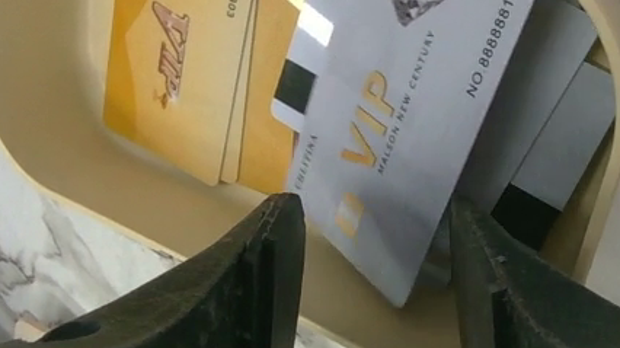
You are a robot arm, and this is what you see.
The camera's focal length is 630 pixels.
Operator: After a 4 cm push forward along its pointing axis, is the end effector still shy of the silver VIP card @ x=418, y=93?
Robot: No.
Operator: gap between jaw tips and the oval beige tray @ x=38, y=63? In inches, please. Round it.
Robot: About 5 in.
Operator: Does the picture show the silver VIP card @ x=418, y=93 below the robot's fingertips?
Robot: No.
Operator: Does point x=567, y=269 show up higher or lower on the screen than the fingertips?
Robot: Lower.
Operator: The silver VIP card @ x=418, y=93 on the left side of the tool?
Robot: No.
